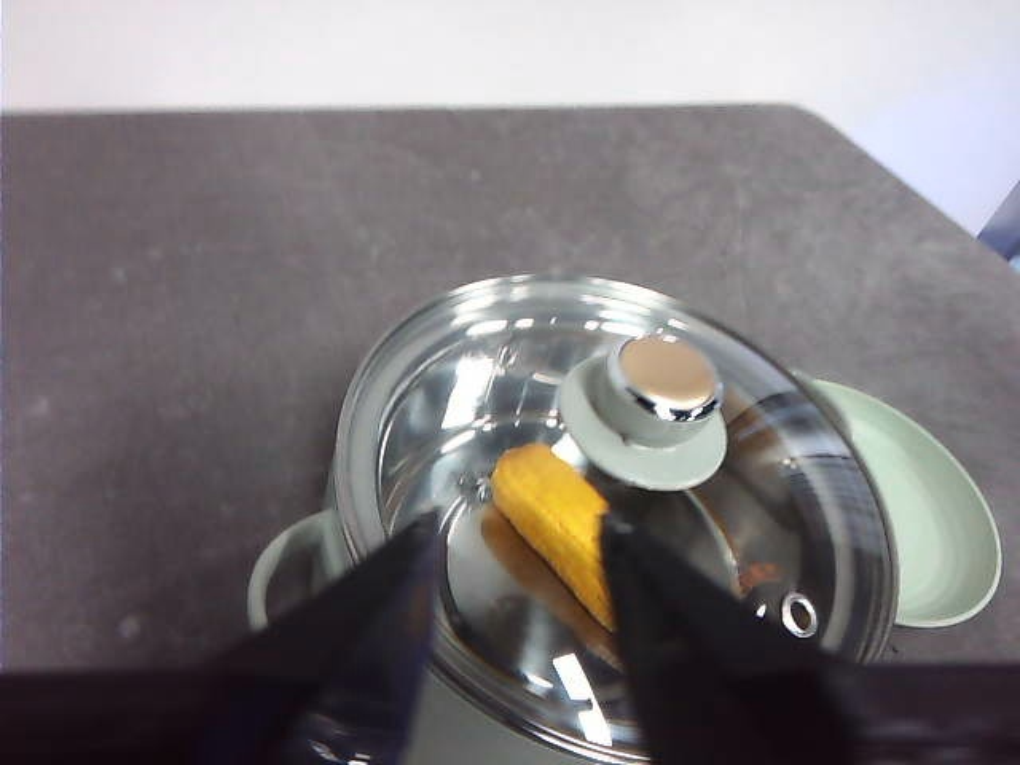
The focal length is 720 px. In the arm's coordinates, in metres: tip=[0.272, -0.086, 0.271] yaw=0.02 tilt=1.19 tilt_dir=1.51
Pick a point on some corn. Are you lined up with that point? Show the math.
Corn: pixel (557, 510)
Going straight down, the gripper lands: below the image
Error right in the image ≈ 0.051 m
Error up in the image ≈ 0.135 m
Image right, in the arm's axes = (cos(yaw), sin(yaw)) = (cos(0.02), sin(0.02)) = (1.000, 0.020)
Image up, in the arm's axes = (-sin(yaw), cos(yaw)) = (-0.020, 1.000)
Move = error right × image right + error up × image up = 0.051 × (1.000, 0.020) + 0.135 × (-0.020, 1.000) = (0.048, 0.136) m
New position = tip + move = (0.272, -0.086) + (0.048, 0.136) = (0.320, 0.050) m
Length of the move = √(0.048² + 0.136²) = 0.144 m
Lined up (within 0.02 m)? 0.144 ≥ 0.02, so no
